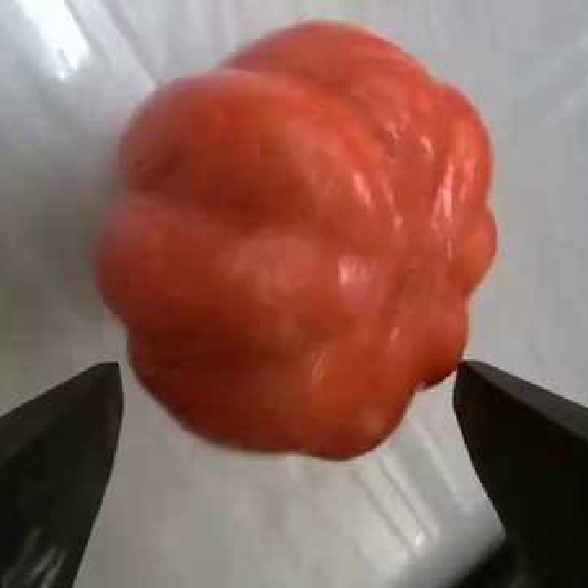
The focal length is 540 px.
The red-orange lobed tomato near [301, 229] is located 43 millimetres from the end effector's fingertips.
